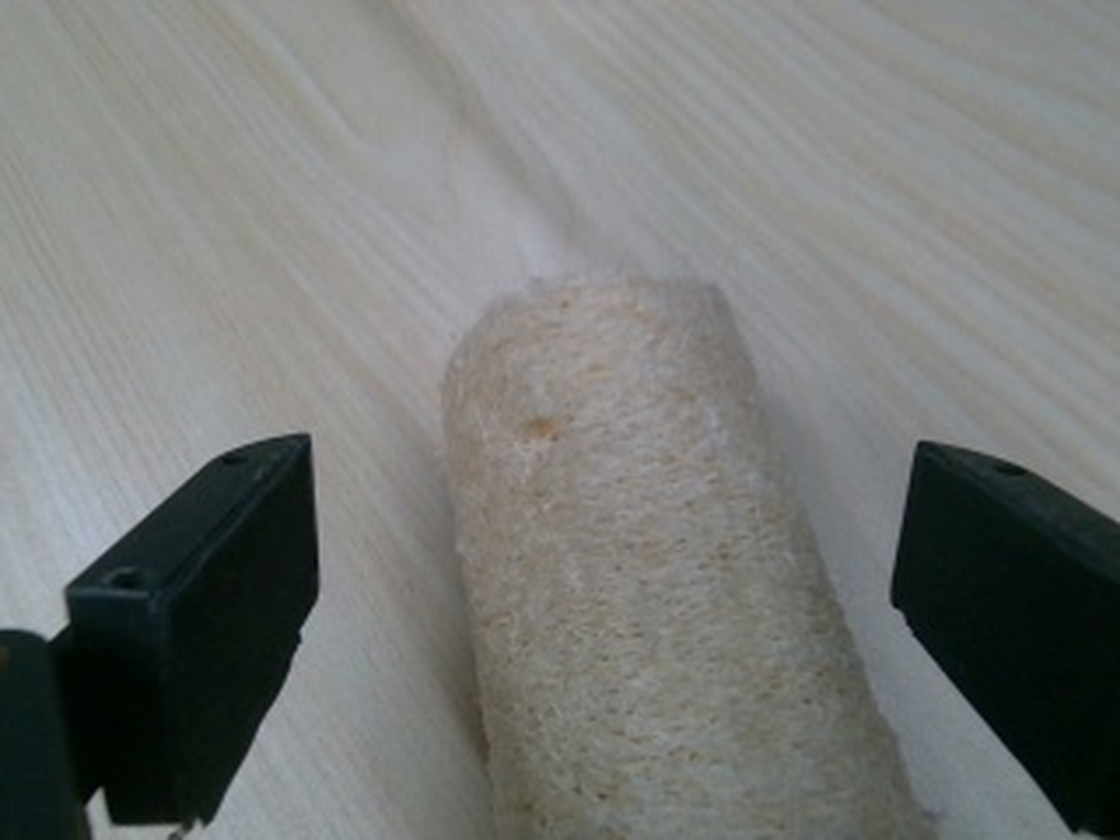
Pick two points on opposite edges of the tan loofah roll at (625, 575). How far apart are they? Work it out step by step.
True size ≈ 4.4 cm
Opposite edges: (469, 597), (813, 550)
Size in pixels = sqrt((813 - 469)^2 + (597 - 550)^2) = 347 px
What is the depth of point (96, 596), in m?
0.061
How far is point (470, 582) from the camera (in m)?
0.103
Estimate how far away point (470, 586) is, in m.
0.103
